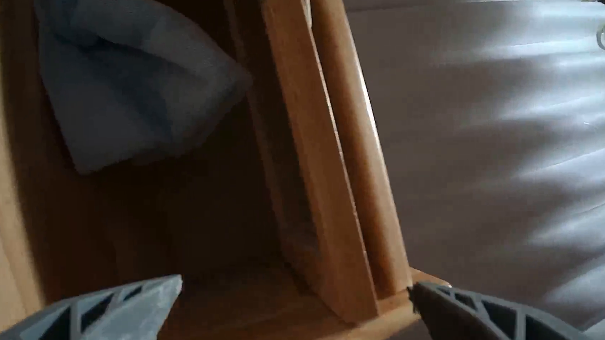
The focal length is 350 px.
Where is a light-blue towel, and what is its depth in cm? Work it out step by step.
Pixel: (138, 81)
Opposite edges: (34, 5), (192, 148)
Size in the image = sqrt((192 - 34)**2 + (148 - 5)**2) = 213 px
True size ~ 15.7 cm
Distance = focal length * true size / size in the image = 350 * 15.7 / 213 = 25.8 cm
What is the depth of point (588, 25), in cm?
139.3
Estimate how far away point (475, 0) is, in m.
1.274
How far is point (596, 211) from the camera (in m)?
1.290
